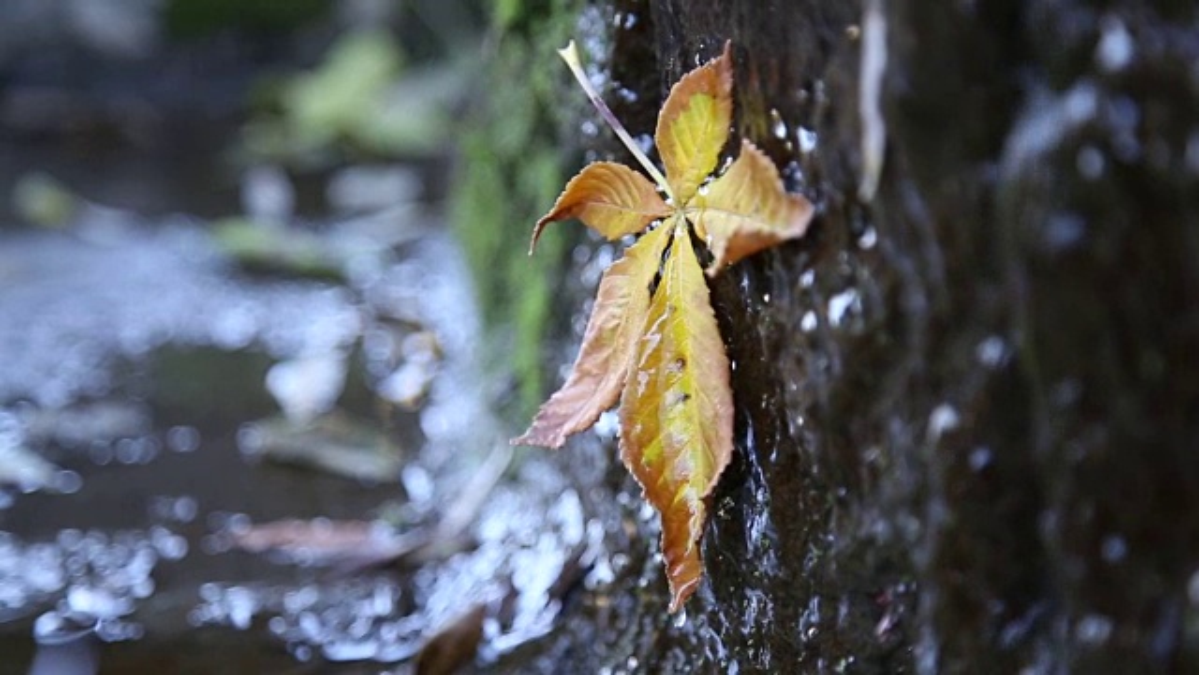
- What gripper opening do I need for the yellow leaf seen at 677,409?
[1] 0.027 m
[2] 0.017 m
[3] 0.011 m
[4] 0.044 m
- 1
- How long is it, the yellow leaf seen at 677,409?
[1] 0.063 m
[2] 0.098 m
[3] 0.154 m
[4] 0.241 m
- 2
- What depth would a depth sensor at the camera report for the yellow leaf seen at 677,409?
[1] 0.279 m
[2] 0.723 m
[3] 0.449 m
[4] 0.173 m
- 3
